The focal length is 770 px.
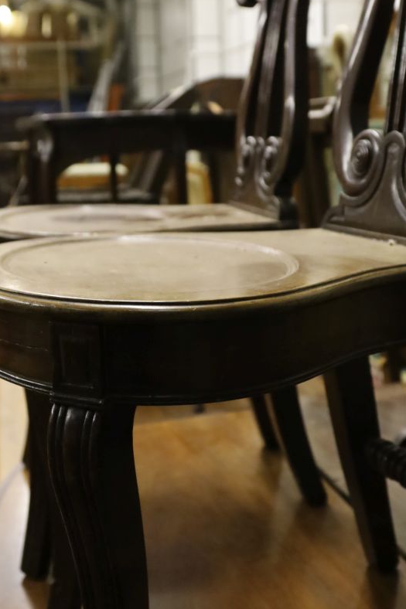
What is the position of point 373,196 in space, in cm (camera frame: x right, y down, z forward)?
(23, -15, 104)

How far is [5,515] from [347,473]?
72cm

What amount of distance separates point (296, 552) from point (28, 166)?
153 centimetres

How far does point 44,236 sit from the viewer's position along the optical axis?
118 centimetres

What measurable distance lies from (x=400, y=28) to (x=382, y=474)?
2.05 ft

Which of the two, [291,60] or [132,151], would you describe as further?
[132,151]

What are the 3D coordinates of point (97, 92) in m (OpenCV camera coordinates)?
(-1.59, -3.23, 11.61)

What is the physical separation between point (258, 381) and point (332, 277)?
0.13 meters

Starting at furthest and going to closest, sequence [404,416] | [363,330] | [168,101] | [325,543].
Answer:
[168,101]
[404,416]
[325,543]
[363,330]

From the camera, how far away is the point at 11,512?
1.54 m

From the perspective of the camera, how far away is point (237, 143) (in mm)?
1595

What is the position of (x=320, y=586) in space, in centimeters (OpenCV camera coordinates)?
(18, 42, 117)

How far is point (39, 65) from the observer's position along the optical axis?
12.7 meters

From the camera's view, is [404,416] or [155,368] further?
[404,416]

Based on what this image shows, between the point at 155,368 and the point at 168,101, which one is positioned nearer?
the point at 155,368

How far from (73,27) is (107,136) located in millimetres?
12157

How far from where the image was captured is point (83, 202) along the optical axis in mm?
2708

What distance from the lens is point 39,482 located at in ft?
3.93

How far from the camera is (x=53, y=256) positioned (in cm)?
93

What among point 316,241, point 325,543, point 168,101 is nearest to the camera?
point 316,241

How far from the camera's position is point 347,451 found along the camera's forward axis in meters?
1.13

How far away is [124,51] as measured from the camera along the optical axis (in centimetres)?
1209

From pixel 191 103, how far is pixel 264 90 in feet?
7.15
